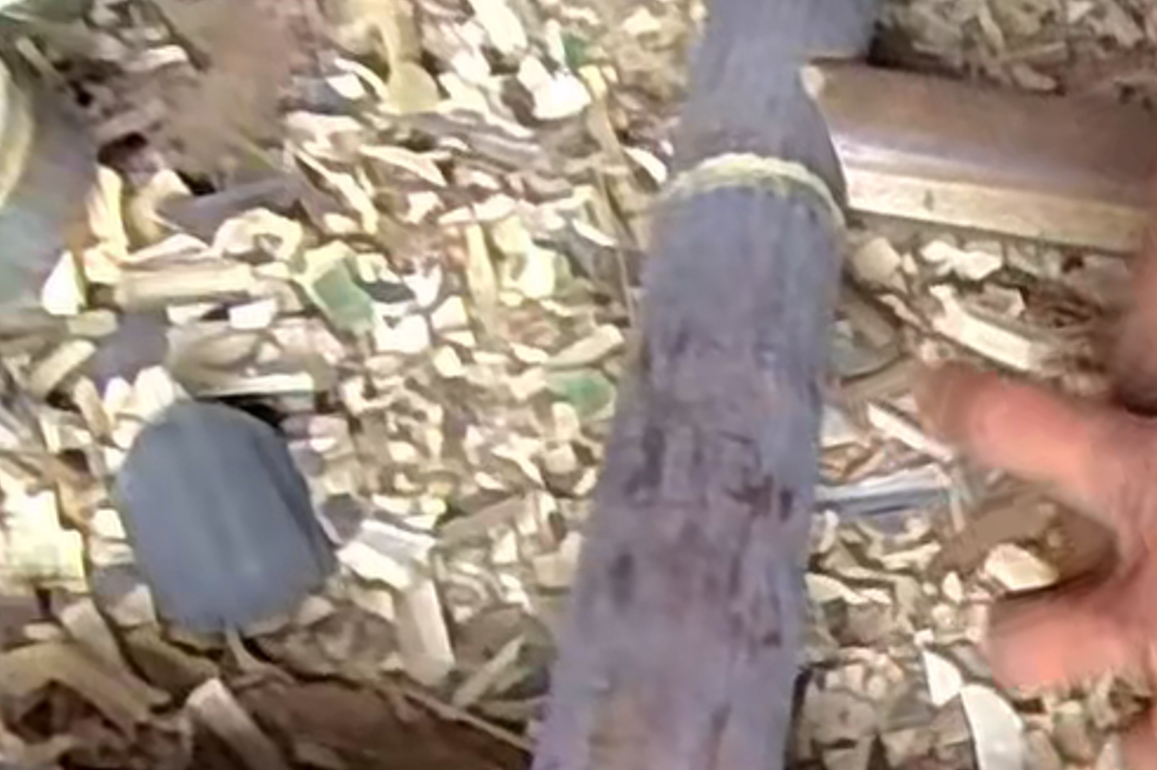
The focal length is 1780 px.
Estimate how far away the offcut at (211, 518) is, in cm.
50.8
